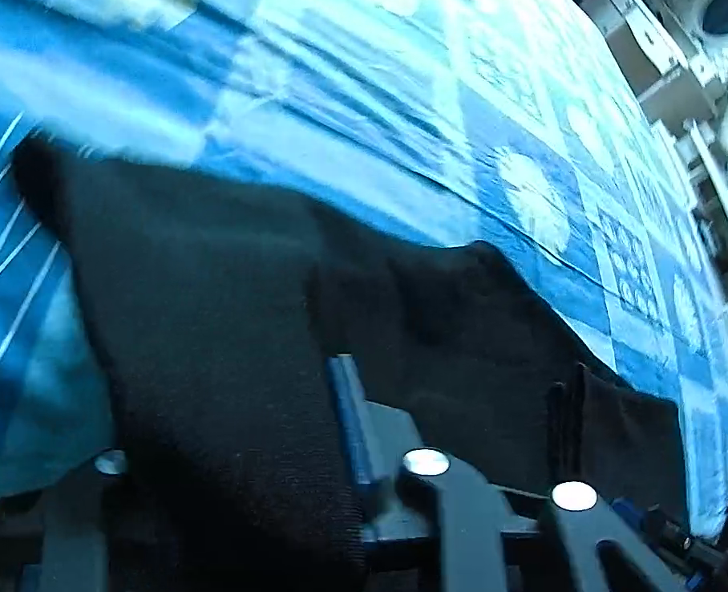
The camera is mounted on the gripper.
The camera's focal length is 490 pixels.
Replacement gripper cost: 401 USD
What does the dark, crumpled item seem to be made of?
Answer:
Soft woven or knit fabric.
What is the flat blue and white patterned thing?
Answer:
It looks like a patchwork-style bedspread or cloth cover.
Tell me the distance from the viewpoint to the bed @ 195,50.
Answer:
11.1 inches
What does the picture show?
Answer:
A robot gripper is close to a piece of black fabric lying on a blue and white patterned cover, with some clutter in the far corner.
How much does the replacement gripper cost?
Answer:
The replacement gripper costs 401 USD.
